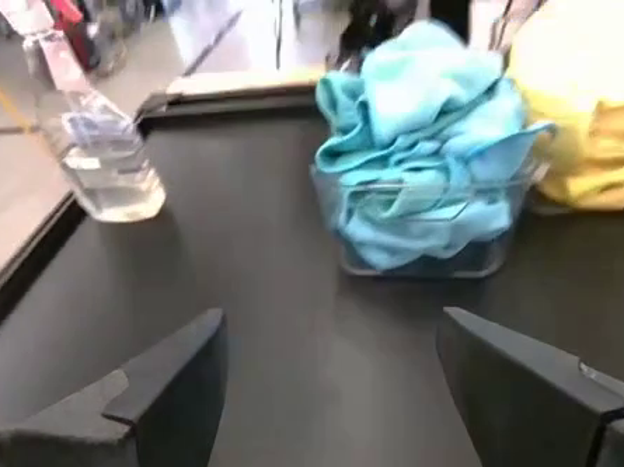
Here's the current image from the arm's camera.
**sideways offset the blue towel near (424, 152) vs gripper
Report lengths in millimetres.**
93 millimeters right.

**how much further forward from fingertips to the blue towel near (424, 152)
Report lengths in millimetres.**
263 millimeters.

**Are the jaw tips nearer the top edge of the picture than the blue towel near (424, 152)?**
No.

